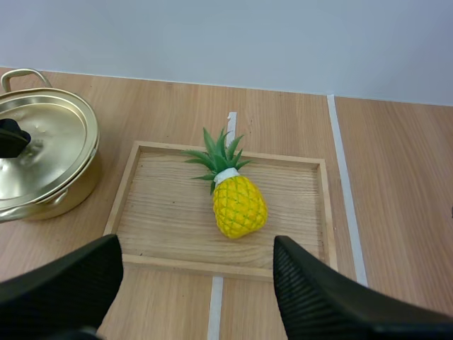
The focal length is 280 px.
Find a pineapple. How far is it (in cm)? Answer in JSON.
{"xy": [239, 209], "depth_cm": 28.3}
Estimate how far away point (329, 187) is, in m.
0.372
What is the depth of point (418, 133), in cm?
42.8
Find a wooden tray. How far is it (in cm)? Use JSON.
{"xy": [163, 219], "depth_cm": 33.1}
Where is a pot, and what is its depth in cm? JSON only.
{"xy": [49, 131], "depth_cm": 31.3}
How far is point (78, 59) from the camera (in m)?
0.442
